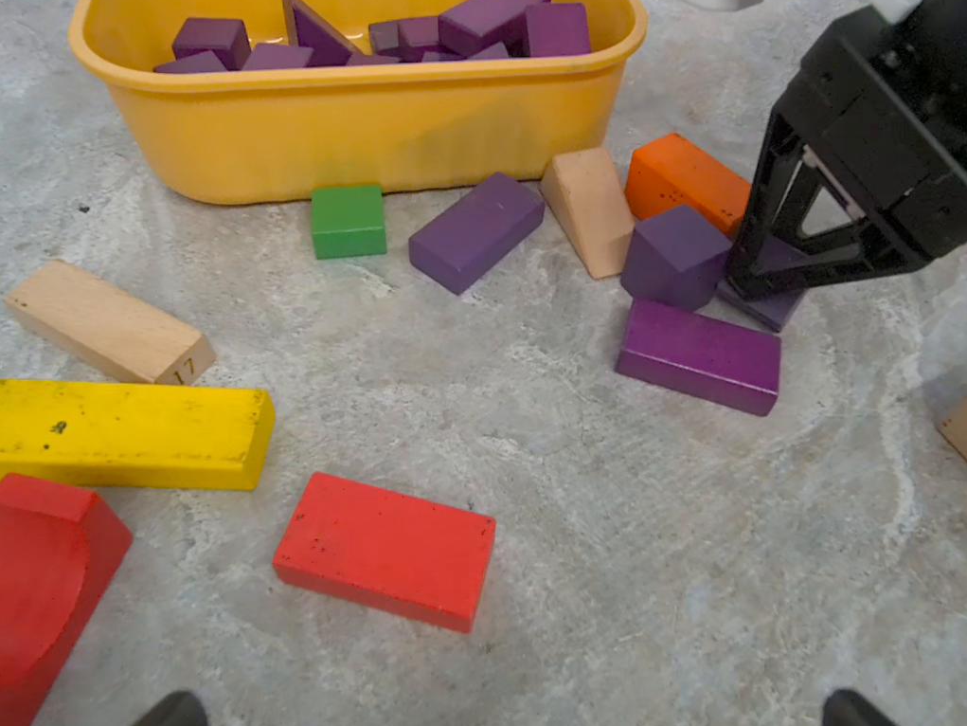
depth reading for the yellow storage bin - 0.264m
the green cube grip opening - 0.030m
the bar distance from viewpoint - 0.273m
